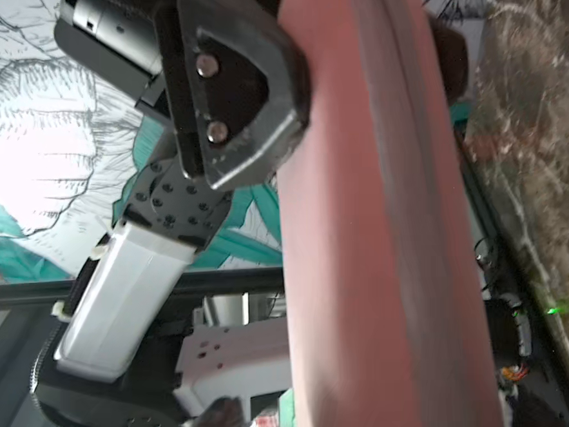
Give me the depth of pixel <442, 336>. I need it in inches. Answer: about 3.4 inches
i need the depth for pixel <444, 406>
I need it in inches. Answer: about 3.3 inches
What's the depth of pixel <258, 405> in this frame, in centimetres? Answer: about 44.7 centimetres
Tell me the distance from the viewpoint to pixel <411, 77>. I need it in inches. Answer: about 3.7 inches
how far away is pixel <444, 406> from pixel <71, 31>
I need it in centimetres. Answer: about 23.6 centimetres
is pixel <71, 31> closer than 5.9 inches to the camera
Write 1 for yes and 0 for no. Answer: 0
